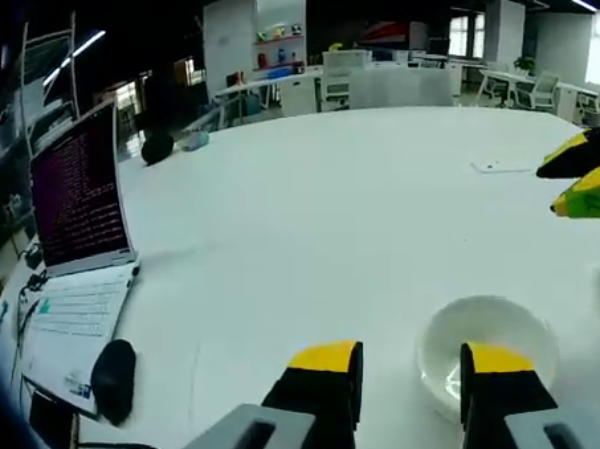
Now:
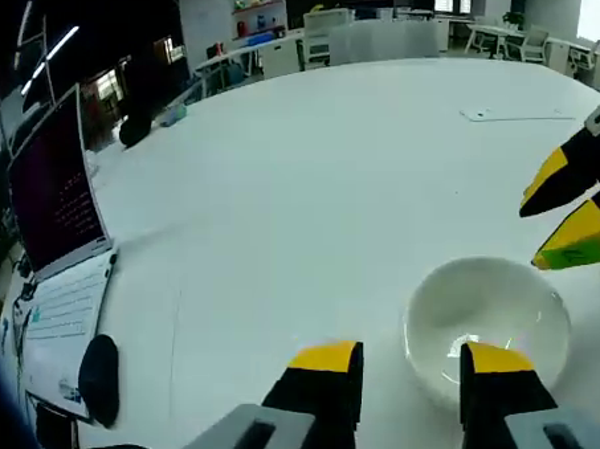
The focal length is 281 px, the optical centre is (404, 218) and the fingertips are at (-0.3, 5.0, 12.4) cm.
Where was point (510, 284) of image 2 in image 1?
[509, 317]
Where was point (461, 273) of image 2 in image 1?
[469, 307]
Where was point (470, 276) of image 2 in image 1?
[477, 309]
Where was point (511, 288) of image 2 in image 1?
[510, 321]
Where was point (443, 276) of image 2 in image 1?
[454, 308]
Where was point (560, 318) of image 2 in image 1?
[552, 351]
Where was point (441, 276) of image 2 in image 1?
[453, 308]
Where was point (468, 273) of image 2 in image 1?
[475, 307]
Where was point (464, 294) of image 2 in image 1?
[470, 325]
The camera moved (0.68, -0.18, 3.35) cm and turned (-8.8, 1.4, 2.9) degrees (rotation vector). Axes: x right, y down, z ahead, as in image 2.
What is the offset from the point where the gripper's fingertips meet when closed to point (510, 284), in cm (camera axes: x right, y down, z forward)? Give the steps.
Match in image 1: (509, 317)
Lens distortion: too large to triangulate
Estimated depth ≈ 16.7 cm
Right of the camera ≈ 6.8 cm
Down from the camera ≈ 4.2 cm
From the fingertips = (right, down, depth) − fingertips = (6.8, 4.2, 16.7) − (-0.3, 5.0, 12.4) = (7.1, -0.8, 4.3) cm
Between the fingers? no
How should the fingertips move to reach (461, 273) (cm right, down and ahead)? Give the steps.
Match in image 1: (469, 307)
Lens distortion: too large to triangulate
Estimated depth ≈ 17.1 cm
Right of the camera ≈ 3.6 cm
Down from the camera ≈ 3.5 cm
From the fingertips = (right, down, depth) − fingertips = (3.6, 3.5, 17.1) − (-0.3, 5.0, 12.4) = (3.9, -1.5, 4.7) cm
Between the fingers? no
